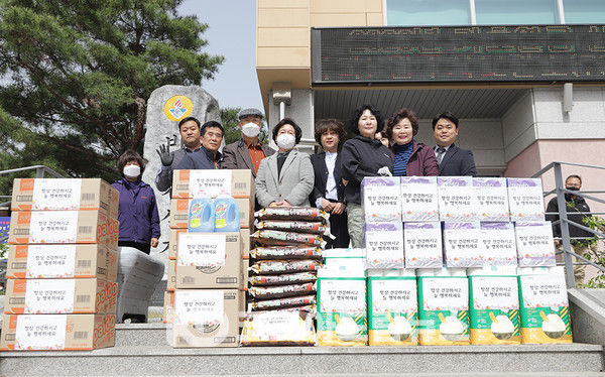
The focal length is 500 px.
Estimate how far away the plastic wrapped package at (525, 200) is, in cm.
332.2
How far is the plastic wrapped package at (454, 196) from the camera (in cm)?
325.2
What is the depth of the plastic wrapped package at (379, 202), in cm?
321.7
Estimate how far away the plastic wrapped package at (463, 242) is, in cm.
315.4
